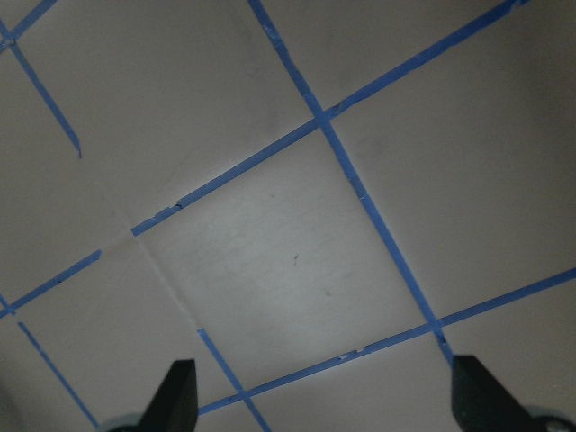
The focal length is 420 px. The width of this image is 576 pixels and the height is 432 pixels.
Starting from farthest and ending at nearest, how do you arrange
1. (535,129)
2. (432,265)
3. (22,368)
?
1. (22,368)
2. (432,265)
3. (535,129)

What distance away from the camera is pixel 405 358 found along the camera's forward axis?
0.45 m

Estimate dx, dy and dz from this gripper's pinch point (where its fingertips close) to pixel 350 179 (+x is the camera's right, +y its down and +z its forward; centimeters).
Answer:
(4.6, -9.3, 24.2)

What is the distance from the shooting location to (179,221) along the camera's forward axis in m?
0.46

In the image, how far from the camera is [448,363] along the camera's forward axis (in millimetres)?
442

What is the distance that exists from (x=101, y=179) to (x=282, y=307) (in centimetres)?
24.4

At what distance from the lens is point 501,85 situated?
0.35 meters

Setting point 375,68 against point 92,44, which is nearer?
point 375,68

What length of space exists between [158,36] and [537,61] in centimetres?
33.4

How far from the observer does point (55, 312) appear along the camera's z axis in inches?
21.21

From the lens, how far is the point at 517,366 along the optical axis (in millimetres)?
427

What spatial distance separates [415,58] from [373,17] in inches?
1.93

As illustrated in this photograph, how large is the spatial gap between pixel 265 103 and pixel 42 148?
263mm

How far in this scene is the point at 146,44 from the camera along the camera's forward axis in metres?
0.40

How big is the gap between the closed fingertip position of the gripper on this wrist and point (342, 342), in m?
0.32

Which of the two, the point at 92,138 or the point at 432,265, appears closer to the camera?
the point at 432,265

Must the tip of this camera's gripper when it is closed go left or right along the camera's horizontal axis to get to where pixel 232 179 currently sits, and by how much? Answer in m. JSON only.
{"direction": "left", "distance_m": 0.070}

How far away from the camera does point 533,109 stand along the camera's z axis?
350 millimetres

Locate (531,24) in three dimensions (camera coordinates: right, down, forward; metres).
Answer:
(0.192, -0.152, 0.331)

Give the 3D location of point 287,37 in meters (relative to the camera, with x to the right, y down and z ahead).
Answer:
(-0.002, -0.159, 0.373)

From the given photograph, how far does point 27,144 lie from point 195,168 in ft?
0.66

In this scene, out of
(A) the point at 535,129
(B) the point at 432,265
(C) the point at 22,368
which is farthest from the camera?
(C) the point at 22,368

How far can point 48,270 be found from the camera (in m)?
0.52

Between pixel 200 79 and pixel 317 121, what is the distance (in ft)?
0.39

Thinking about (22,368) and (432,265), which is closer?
(432,265)

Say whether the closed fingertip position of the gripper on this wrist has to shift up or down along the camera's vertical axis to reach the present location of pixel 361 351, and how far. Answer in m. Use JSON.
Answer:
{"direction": "down", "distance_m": 0.091}

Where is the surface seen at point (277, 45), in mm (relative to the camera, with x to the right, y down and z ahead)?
(-11, -154, 377)
